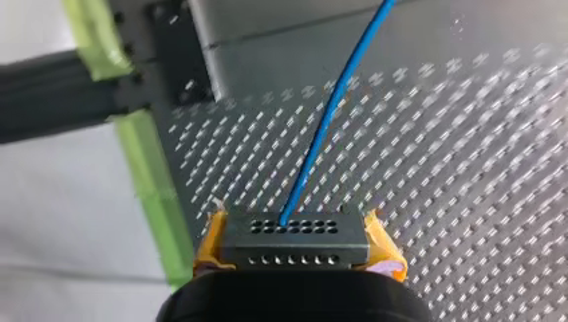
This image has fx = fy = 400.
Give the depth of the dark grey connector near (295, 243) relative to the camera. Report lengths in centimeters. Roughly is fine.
Looks like 11 cm.
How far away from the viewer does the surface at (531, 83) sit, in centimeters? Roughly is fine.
Around 30 cm.
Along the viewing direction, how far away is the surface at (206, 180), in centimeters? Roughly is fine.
Depth: 43 cm.
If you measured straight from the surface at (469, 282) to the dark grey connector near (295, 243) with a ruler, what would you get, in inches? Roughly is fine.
Roughly 13 in in a straight line.
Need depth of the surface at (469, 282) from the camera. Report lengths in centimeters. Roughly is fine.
Close to 37 cm.
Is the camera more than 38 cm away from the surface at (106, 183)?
Yes
